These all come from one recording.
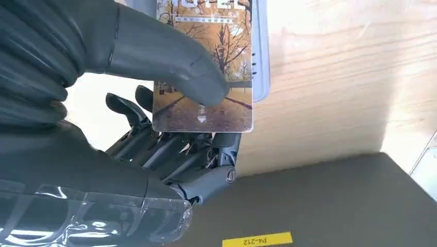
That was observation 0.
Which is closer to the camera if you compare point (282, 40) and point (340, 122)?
point (282, 40)
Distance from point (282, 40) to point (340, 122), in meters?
approx. 0.136 m
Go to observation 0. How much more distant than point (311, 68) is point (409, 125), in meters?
approx. 0.066 m
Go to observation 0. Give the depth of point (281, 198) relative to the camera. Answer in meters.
approx. 0.276 m
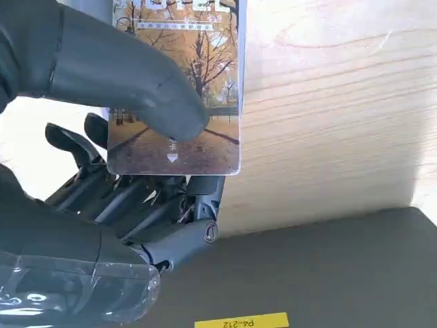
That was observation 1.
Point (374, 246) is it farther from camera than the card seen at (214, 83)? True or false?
true
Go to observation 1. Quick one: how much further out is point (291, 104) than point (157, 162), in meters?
approx. 0.085 m
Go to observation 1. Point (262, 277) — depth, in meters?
approx. 0.267 m
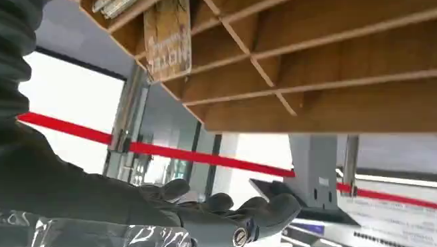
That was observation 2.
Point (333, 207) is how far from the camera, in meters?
approx. 1.282 m
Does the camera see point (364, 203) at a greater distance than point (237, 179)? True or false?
true
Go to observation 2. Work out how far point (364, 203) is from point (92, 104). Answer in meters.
approx. 6.295 m
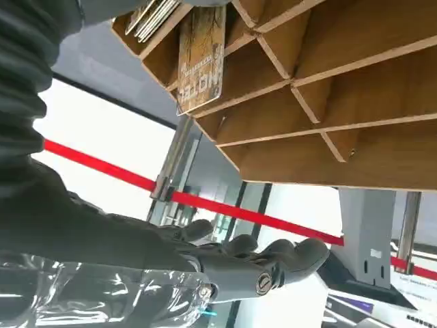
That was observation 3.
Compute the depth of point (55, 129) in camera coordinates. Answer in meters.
approx. 2.705 m
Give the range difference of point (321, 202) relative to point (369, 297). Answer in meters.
approx. 2.436 m
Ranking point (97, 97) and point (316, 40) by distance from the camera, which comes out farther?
point (97, 97)
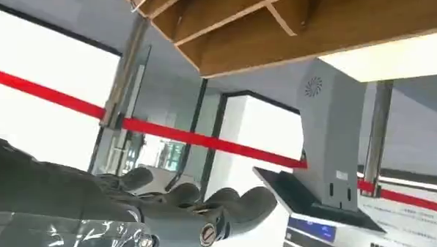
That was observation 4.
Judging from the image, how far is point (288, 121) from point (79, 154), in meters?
approx. 2.288 m
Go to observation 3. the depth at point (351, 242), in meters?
approx. 1.178 m
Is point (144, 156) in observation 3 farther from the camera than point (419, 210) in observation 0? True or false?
true
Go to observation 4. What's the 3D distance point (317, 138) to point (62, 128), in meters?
approx. 2.317 m
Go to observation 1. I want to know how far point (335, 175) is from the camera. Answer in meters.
approx. 0.275 m
